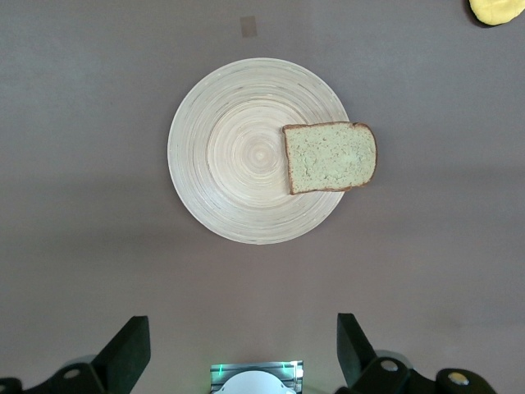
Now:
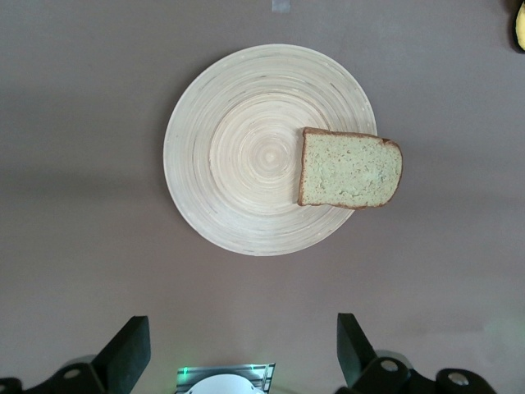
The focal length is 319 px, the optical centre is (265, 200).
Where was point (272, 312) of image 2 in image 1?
[289, 305]
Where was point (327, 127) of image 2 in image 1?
[305, 122]
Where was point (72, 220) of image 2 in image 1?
[108, 226]
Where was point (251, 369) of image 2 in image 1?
[282, 368]
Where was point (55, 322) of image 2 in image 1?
[102, 318]
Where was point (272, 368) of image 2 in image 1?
[301, 367]
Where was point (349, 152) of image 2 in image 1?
[324, 139]
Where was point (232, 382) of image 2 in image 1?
[259, 378]
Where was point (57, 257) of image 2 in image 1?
[99, 259]
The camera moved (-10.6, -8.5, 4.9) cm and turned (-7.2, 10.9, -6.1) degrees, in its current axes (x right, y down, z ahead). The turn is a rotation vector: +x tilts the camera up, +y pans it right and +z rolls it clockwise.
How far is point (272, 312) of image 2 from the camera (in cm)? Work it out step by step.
Match in image 1: (289, 305)
Lens distortion: small
Corrected for the turn = (289, 305) rotated by (7.2, -10.9, 6.1) degrees = (219, 261)
Disparity in x = 219 - 272 = -53 px
Pixels from centre = 219 - 265 = -46 px
Depth = (focal length * move right - pixels from centre * move ahead) / disparity = (319 * (-10.6) - (-46) * 4.9) / (-53) = (-3381.4 - (-225.4)) / (-53) = -3156 / (-53) = 59.5 cm
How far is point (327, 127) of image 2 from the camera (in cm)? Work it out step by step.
Match in image 1: (305, 122)
Lens distortion: small
Corrected for the turn = (305, 122) rotated by (7.2, -10.9, 6.1) degrees = (255, 80)
Disparity in x = 255 - 327 = -72 px
Pixels from centre = 255 - 265 = -10 px
Depth = (focal length * move right - pixels from centre * move ahead) / disparity = (319 * (-10.6) - (-10) * 4.9) / (-72) = (-3381.4 - (-49)) / (-72) = -3332.4 / (-72) = 46.3 cm
